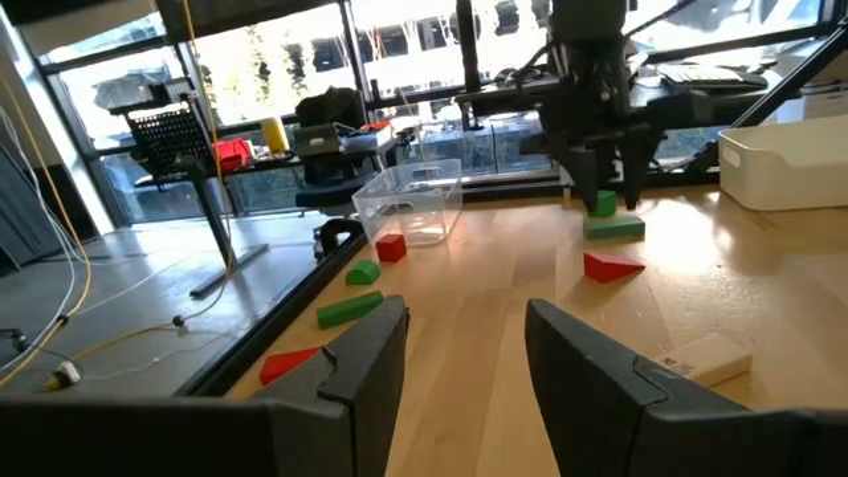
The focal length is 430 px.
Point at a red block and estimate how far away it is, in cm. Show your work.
Pixel: (604, 266)
Edges: (585, 266), (633, 272)
Size in the image = √((633 - 585)² + (272 - 266)²) = 48 px
Real size ≈ 5.1 cm
Depth = focal length · real size / size in the image = 430 · 5.1 / 48 = 45.7 cm
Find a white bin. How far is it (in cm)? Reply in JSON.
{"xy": [770, 176], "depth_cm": 52.7}
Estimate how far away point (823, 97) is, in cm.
69.1
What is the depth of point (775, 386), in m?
0.293
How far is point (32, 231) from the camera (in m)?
4.002
